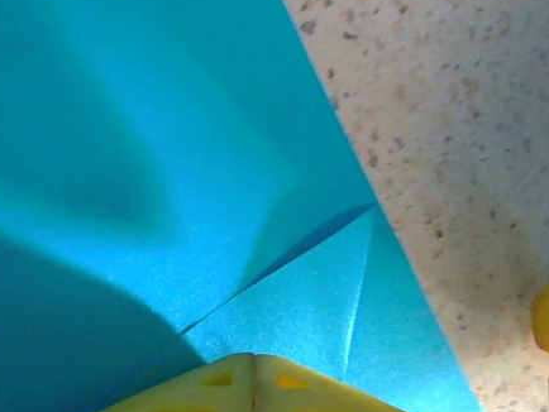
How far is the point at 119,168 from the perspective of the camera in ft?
0.289

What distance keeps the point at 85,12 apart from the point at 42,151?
28mm

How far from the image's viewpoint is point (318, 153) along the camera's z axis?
4.40 inches

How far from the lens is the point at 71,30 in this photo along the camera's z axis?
87 millimetres

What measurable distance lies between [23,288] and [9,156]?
22 millimetres

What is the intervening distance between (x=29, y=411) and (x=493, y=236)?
121 mm

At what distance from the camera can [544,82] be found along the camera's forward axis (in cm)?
16.0

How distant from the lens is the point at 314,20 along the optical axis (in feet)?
0.378

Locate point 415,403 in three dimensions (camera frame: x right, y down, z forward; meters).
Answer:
(0.034, 0.047, 0.119)

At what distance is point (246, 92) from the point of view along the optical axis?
0.104 meters

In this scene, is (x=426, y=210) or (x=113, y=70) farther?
(x=426, y=210)

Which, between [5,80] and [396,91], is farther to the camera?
[396,91]

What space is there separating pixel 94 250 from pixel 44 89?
3.0cm

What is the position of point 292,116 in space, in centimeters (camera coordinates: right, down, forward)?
(0.4, -2.0, 10.9)

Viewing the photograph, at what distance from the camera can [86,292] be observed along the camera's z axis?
0.273 ft

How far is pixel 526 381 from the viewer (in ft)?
0.463

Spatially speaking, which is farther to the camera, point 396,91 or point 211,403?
point 396,91

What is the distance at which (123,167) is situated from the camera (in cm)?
8.8

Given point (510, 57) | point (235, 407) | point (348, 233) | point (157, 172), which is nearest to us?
point (235, 407)

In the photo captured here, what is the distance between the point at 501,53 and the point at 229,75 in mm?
93

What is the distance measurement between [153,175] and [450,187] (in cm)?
8.1

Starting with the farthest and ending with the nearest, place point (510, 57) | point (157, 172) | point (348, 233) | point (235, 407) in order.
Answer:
point (510, 57), point (348, 233), point (157, 172), point (235, 407)

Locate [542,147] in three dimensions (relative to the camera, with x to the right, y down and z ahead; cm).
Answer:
(8.2, -1.8, 15.6)
